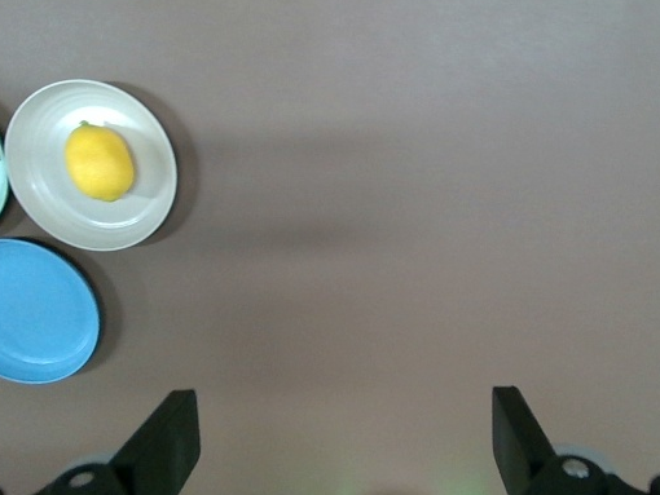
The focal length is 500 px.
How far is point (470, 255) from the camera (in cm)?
59.0
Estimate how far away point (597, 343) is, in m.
0.610
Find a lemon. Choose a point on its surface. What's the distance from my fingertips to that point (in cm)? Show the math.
Where the fingertips would meet: at (346, 394), depth ≈ 16.4 cm
Lemon: at (99, 159), depth ≈ 51.4 cm
Forward = object depth − fingertip depth = 51.4 − 16.4 = 35.0 cm
Right of the fingertips ≈ -27.9 cm
Down from the fingertips ≈ -11.5 cm
Straight-line distance = √(forward² + right² + down²) = √(35.0² + (-27.9)² + (-11.5)²) = 46.2 cm
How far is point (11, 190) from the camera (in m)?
0.588
